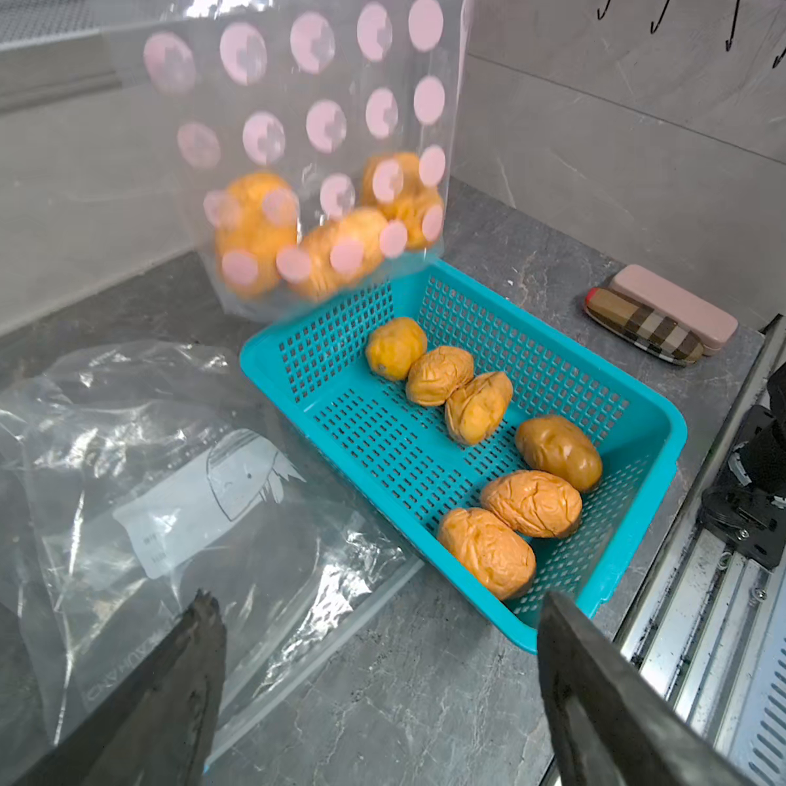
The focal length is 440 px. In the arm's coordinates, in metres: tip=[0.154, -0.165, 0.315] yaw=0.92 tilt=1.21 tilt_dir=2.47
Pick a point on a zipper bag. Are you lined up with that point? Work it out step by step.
Zipper bag: pixel (312, 136)
Spot straight below the gripper: (359, 752)
Offset right in the picture ≈ -0.044 m
Offset up in the picture ≈ 0.286 m
Picture right, in the arm's axes = (cos(yaw), sin(yaw)) = (cos(0.92), sin(0.92)) = (0.606, 0.796)
Picture up, in the arm's axes = (-sin(yaw), cos(yaw)) = (-0.796, 0.606)
Move = offset right × picture right + offset up × picture up = -0.044 × (0.606, 0.796) + 0.286 × (-0.796, 0.606) = (-0.254, 0.138) m
Goal = tip + move = (0.154, -0.165) + (-0.254, 0.138) = (-0.100, -0.027) m
Distance to move = √((-0.254)² + 0.138²) = 0.289 m
Lined up (within 0.02 m)? 0.289 ≥ 0.02, so no
